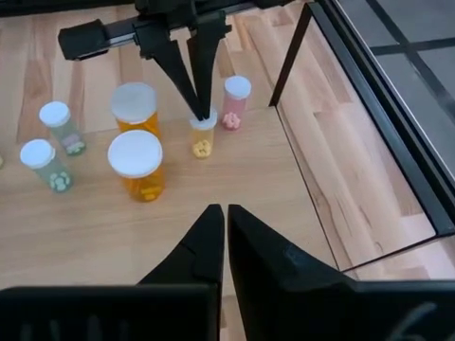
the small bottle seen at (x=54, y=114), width roughly 0.022 meters
